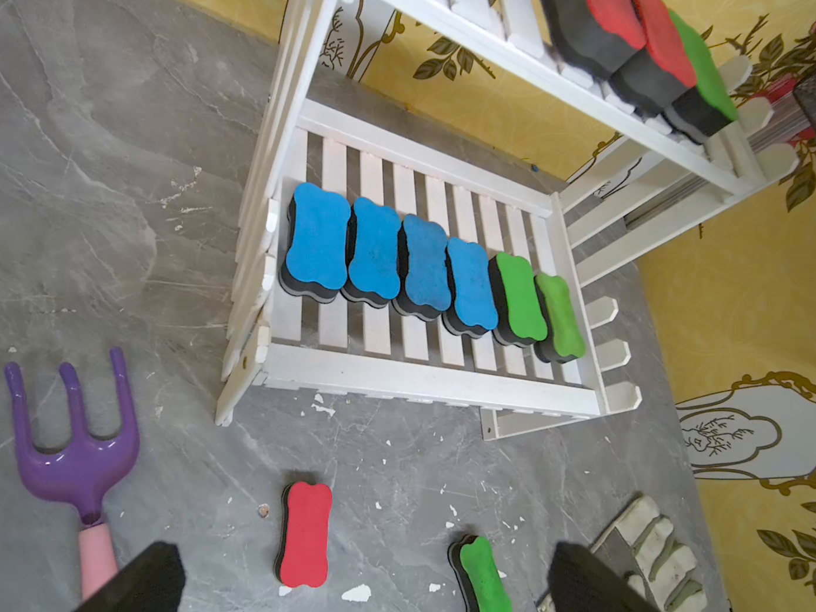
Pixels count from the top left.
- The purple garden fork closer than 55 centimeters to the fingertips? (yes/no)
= yes
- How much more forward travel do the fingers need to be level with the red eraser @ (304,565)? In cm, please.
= 13.6
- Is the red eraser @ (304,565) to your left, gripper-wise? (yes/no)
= yes
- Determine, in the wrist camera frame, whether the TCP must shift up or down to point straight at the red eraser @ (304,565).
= down
